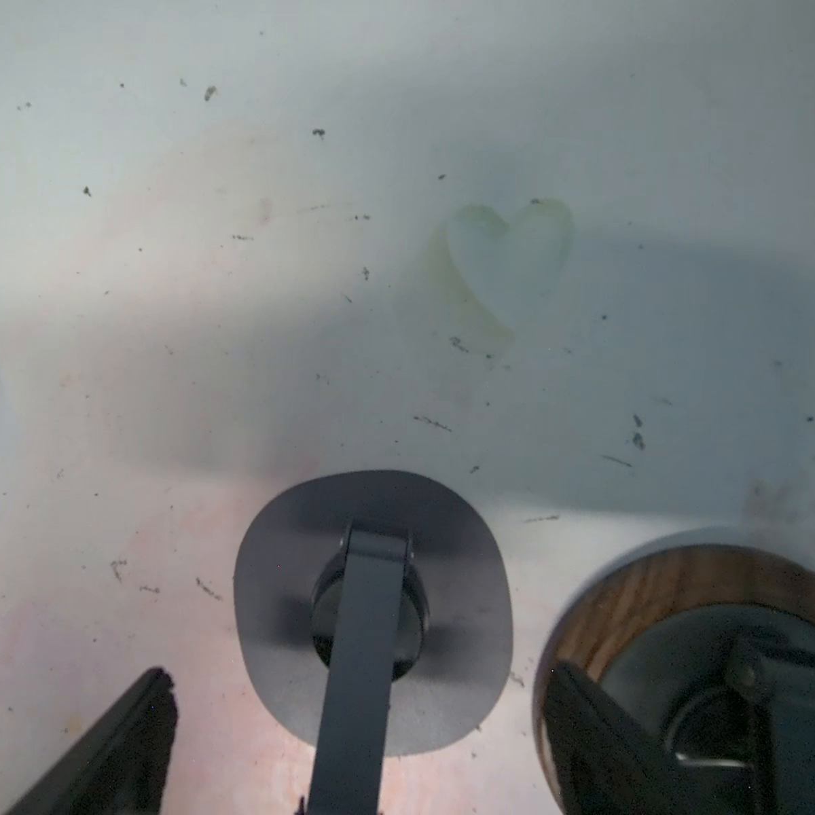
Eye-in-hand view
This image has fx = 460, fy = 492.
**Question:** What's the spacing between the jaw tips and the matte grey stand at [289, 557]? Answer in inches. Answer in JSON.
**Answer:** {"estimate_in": 2.0}

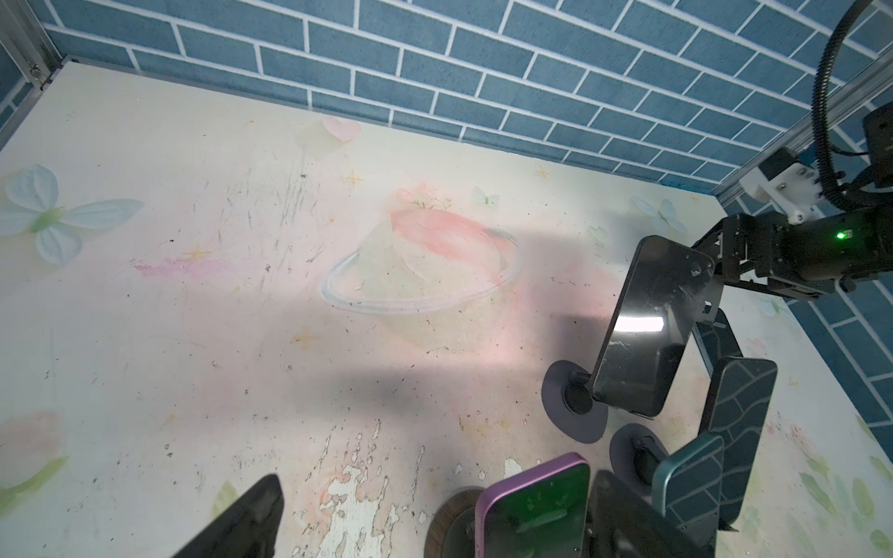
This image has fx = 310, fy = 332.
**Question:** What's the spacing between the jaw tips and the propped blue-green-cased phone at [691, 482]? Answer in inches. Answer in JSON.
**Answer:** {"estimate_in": 8.1}

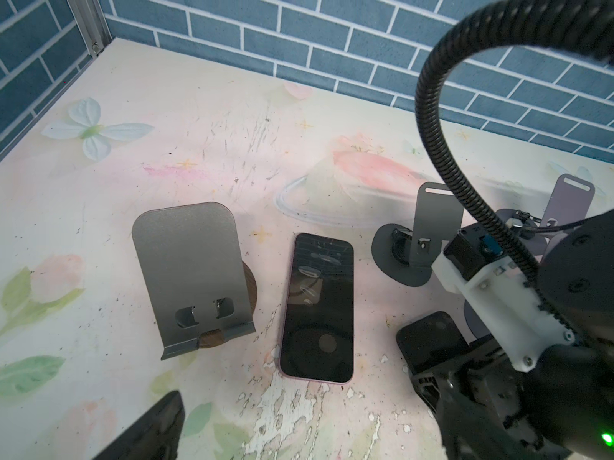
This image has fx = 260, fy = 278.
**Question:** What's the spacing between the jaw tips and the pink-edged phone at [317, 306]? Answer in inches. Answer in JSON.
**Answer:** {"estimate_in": 7.0}

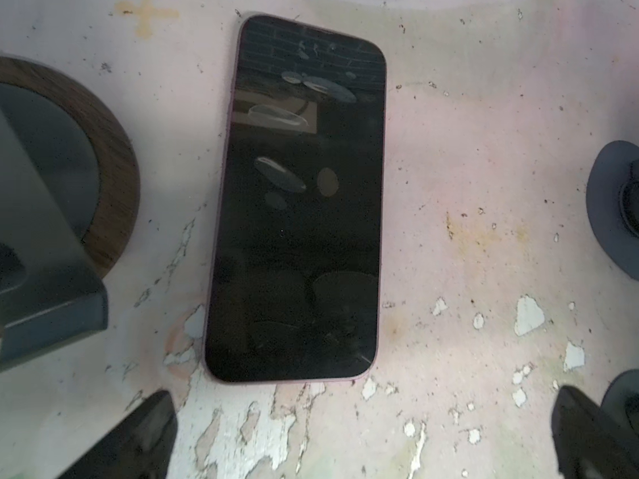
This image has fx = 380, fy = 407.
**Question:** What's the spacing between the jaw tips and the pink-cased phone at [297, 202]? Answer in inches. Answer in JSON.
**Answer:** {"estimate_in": 3.5}

